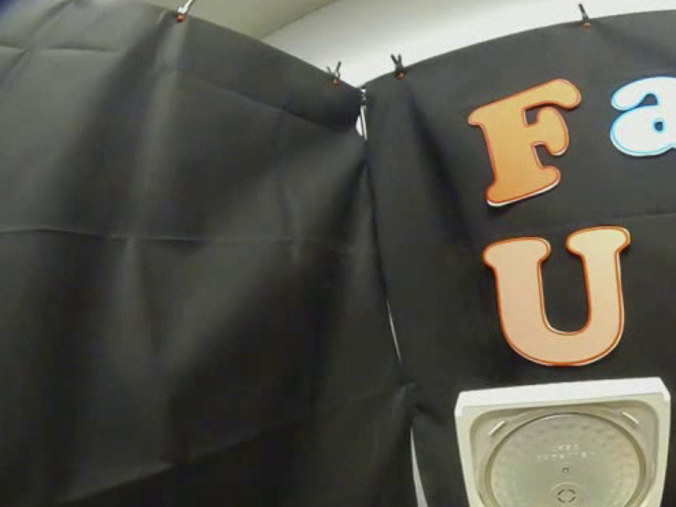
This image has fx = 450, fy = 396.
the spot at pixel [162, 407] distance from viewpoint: 60.4 cm
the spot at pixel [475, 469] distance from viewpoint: 41.6 cm
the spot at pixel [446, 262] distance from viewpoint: 104.8 cm
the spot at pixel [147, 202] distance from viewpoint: 69.2 cm
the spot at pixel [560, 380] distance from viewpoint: 77.9 cm
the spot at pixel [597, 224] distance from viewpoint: 76.4 cm
